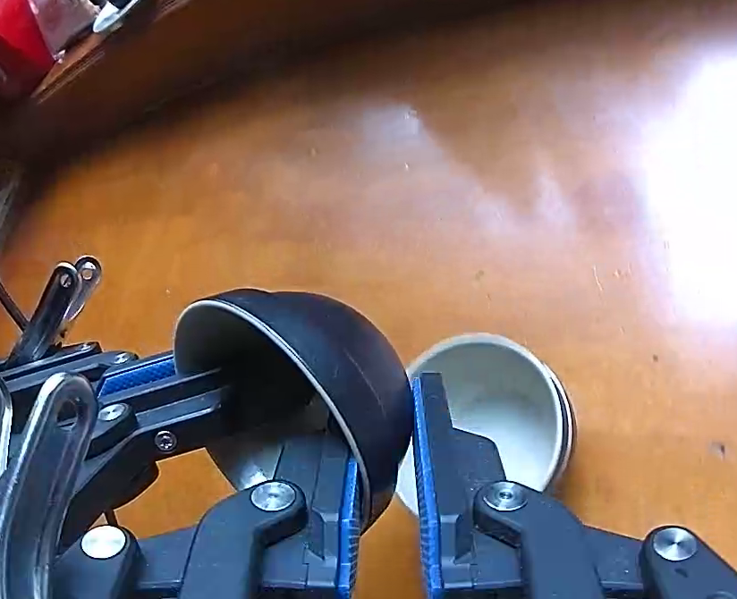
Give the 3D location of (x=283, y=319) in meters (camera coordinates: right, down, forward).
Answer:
(-0.017, 0.004, 0.107)

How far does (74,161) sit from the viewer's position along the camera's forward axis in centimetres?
61.1

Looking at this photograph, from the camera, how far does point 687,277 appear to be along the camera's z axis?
0.169 m

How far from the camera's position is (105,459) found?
10.4 centimetres

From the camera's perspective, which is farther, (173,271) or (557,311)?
(173,271)

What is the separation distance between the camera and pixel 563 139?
0.219 meters

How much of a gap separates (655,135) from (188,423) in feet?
0.647

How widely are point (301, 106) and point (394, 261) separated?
15.4cm

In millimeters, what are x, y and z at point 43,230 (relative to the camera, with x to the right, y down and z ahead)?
(-399, -75, 585)

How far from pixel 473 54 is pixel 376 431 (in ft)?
0.765

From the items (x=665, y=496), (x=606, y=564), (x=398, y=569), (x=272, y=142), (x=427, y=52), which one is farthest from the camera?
(x=272, y=142)

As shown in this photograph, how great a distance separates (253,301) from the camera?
113mm

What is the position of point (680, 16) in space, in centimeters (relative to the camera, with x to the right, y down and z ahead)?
(14.5, -12.9, 20.1)

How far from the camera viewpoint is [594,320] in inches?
7.30

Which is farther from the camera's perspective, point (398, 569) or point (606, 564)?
point (398, 569)

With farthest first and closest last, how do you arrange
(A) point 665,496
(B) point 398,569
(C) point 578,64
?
1. (C) point 578,64
2. (B) point 398,569
3. (A) point 665,496

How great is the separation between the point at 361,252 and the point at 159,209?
219 mm

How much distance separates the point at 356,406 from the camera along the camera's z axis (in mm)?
103

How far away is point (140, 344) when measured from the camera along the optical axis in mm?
352

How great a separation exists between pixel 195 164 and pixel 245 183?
81 mm

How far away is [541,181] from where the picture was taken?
21.9cm

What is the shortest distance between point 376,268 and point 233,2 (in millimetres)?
231

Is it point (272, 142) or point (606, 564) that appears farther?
point (272, 142)
